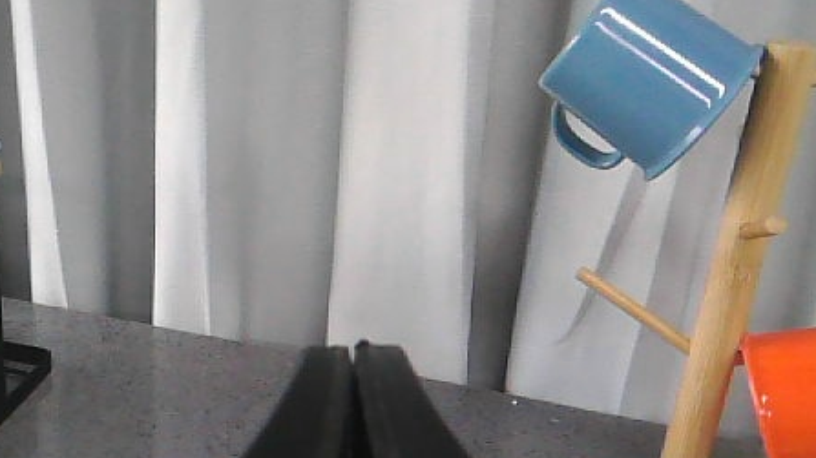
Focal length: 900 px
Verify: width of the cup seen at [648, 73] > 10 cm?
no
